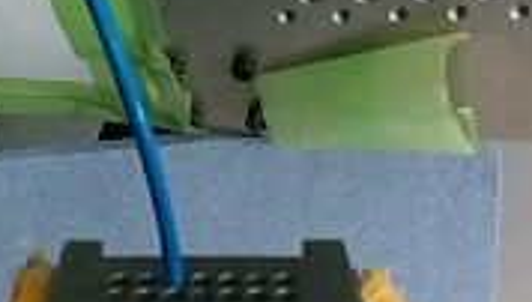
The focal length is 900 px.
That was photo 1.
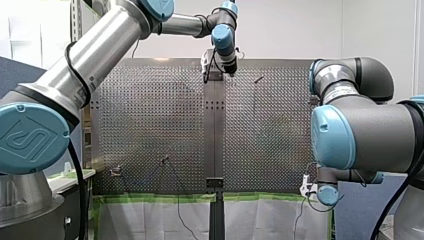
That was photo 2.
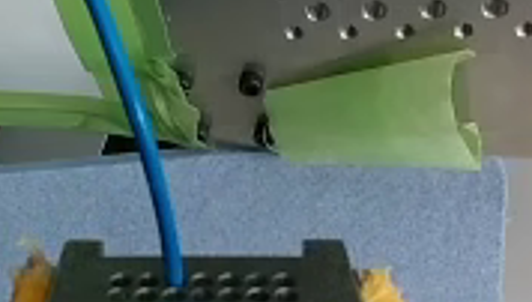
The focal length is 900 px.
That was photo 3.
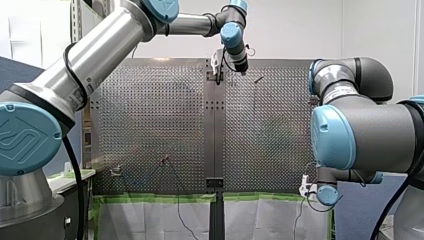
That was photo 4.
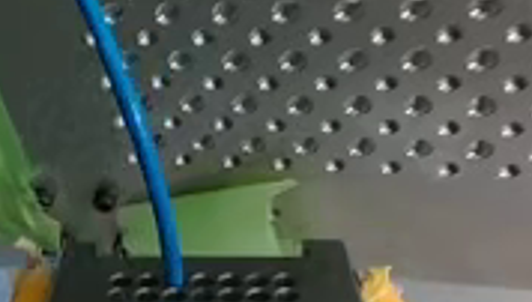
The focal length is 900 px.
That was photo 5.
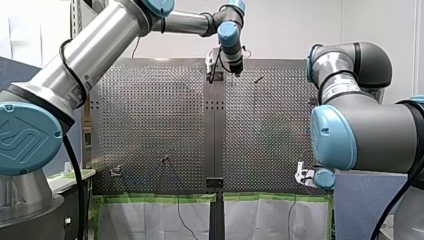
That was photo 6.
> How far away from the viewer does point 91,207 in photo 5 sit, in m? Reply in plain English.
The camera sees point 91,207 in photo 5 at a depth of 0.39 meters.
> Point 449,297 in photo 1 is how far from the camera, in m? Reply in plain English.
In camera coordinates, point 449,297 in photo 1 has a depth of 0.46 meters.
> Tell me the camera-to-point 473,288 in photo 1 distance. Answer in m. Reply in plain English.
In camera coordinates, point 473,288 in photo 1 has a depth of 0.46 meters.
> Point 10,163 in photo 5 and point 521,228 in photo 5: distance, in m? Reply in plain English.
Straight-line distance, point 10,163 in photo 5 to point 521,228 in photo 5: 0.21 meters.
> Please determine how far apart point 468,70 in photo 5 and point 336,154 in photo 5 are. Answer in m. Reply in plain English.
The segment joining point 468,70 in photo 5 and point 336,154 in photo 5 has a length of 0.06 meters.
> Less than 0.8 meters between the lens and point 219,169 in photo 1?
Yep
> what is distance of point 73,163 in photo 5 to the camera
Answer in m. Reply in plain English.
Measured from the camera, point 73,163 in photo 5 is 0.37 meters away.
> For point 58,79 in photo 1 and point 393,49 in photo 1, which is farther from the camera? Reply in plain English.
As for point 58,79 in photo 1 and point 393,49 in photo 1, the farther away is point 58,79 in photo 1.
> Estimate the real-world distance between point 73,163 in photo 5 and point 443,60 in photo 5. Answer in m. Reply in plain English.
Straight-line distance, point 73,163 in photo 5 to point 443,60 in photo 5: 0.16 meters.
